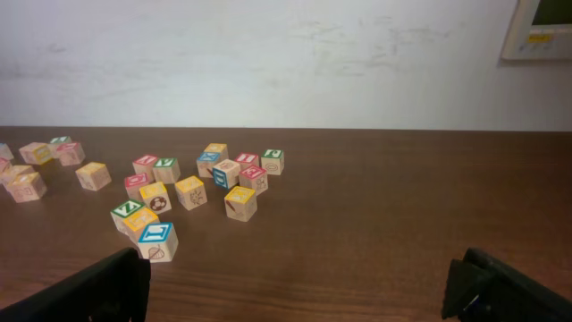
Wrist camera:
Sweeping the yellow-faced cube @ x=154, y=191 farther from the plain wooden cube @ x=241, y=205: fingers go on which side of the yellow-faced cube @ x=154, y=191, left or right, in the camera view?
Right

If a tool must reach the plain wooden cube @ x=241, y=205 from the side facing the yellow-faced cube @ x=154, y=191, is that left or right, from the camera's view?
Left

